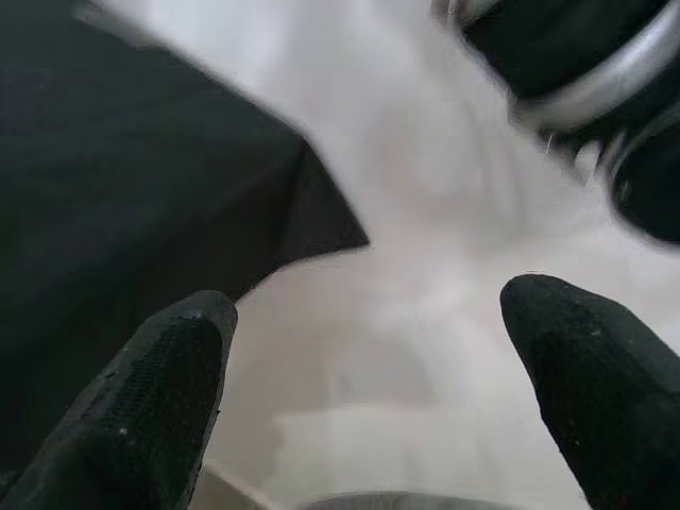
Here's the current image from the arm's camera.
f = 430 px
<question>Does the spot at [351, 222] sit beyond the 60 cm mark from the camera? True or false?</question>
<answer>False</answer>
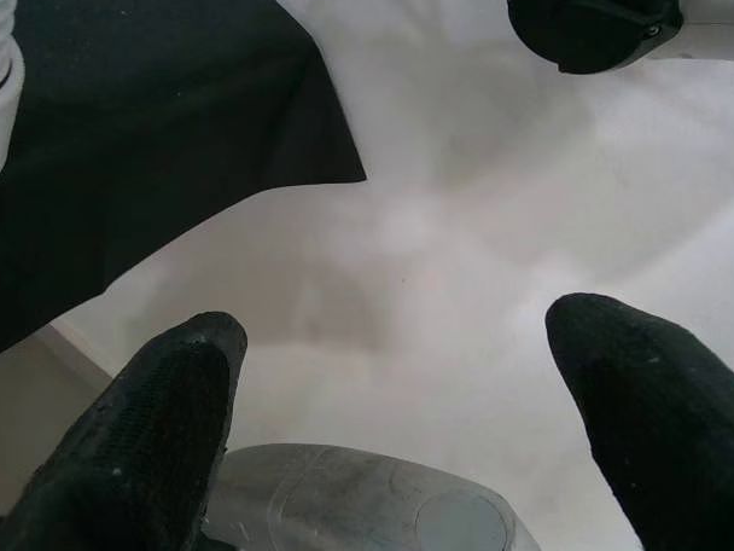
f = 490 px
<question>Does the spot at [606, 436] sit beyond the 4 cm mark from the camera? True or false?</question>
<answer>True</answer>
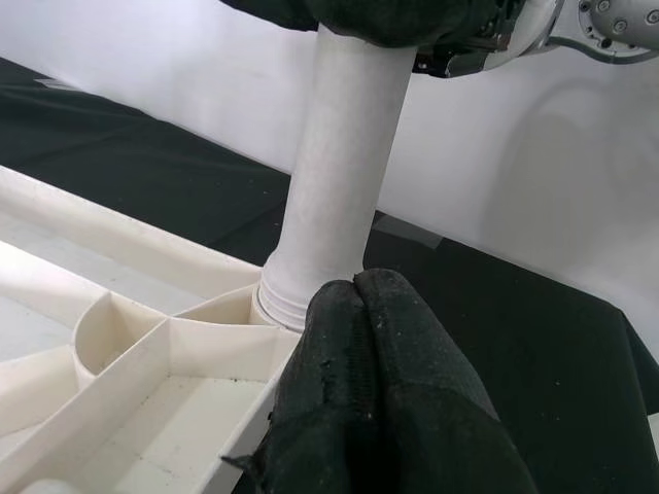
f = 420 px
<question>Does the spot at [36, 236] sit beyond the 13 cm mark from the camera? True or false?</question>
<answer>True</answer>
